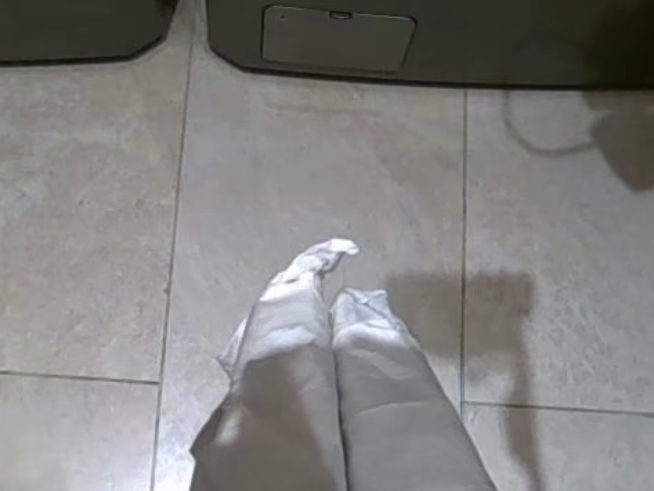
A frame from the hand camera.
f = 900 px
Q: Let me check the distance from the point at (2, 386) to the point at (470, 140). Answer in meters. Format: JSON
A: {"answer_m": 0.630}
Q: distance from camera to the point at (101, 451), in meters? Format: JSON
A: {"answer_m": 0.971}
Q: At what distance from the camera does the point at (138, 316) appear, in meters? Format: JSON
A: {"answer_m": 1.027}
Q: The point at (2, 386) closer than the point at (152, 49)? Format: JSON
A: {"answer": true}
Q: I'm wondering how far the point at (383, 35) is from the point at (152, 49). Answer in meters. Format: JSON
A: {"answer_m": 0.294}
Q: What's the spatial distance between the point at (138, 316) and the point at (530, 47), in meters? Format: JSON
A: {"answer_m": 0.537}
